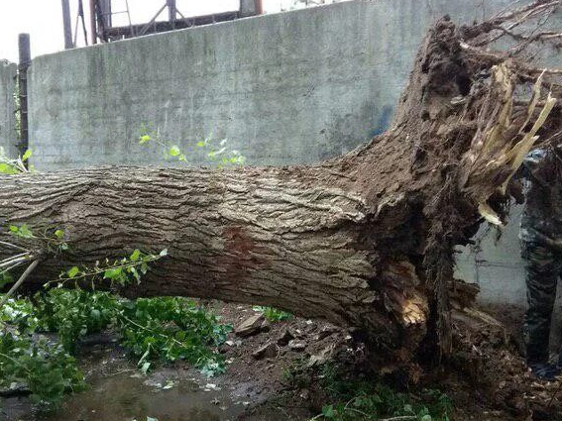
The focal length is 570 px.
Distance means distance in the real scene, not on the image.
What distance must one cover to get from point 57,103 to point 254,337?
414 cm

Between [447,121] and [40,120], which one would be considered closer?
[447,121]

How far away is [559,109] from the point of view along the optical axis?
3062 millimetres

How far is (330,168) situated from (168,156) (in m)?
2.94

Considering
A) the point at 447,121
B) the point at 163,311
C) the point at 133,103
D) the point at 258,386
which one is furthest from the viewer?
the point at 133,103

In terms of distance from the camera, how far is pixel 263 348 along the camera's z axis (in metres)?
4.01

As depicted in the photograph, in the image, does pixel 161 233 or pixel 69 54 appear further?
pixel 69 54

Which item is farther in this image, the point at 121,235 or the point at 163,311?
the point at 163,311

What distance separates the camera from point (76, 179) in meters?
3.27

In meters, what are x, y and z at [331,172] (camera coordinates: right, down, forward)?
(0.27, -0.20, 3.13)

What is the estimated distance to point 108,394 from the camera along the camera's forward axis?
3477mm

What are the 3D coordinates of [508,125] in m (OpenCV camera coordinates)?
(0.99, -0.37, 2.61)

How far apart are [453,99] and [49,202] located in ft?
7.47

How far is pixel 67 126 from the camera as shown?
6680 millimetres

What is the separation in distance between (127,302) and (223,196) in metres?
1.48

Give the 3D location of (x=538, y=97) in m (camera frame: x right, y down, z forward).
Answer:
(1.18, -0.52, 2.77)

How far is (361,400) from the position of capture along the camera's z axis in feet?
10.0

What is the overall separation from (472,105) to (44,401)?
2.89 metres

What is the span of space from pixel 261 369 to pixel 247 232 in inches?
49.9

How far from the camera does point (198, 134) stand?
573 cm

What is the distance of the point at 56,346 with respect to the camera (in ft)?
11.1

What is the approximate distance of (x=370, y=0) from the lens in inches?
186

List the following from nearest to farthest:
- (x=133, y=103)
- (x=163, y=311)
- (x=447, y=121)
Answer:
(x=447, y=121), (x=163, y=311), (x=133, y=103)
